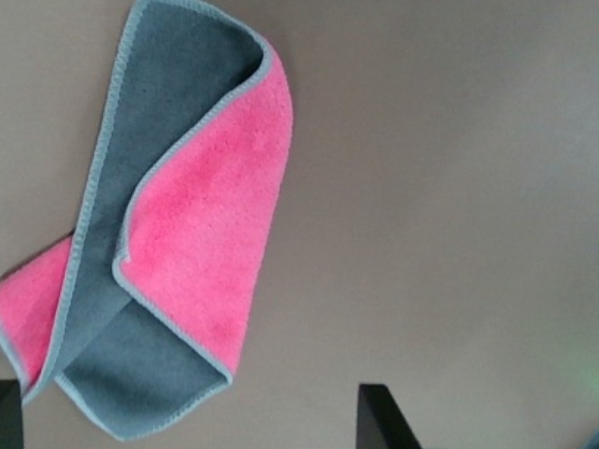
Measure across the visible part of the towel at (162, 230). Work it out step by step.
True size: about 24.2 cm
Edges: (76, 403), (259, 37)
Size in pixels = sqrt((259 - 76)^2 + (403 - 37)^2) = 409 px
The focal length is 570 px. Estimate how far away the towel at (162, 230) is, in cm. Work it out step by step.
Depth = focal length * true size / size in pixels = 570 * 24.2 / 409 = 33.7 cm
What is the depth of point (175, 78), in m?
0.310
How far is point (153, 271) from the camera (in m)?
0.321
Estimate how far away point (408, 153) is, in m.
0.370
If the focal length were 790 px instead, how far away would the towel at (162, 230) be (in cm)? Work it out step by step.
Depth = focal length * true size / size in pixels = 790 * 24.2 / 409 = 46.7 cm
